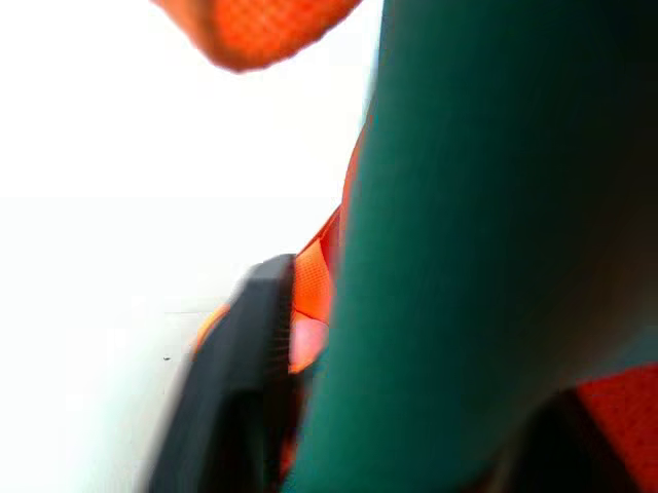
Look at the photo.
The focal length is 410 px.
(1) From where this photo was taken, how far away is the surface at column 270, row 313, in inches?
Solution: 2.7 in.
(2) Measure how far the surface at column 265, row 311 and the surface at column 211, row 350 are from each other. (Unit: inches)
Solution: 0.4 in.
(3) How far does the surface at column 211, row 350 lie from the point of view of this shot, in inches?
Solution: 2.5 in.
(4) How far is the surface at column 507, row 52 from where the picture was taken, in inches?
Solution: 2.2 in.
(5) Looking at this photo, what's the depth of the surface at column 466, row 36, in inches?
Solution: 2.3 in.
